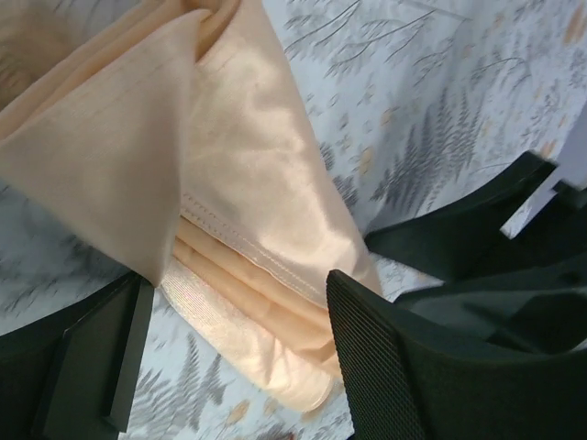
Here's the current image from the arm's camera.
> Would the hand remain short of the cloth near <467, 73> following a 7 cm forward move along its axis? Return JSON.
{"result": true}
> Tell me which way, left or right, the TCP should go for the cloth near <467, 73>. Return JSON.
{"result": "right"}
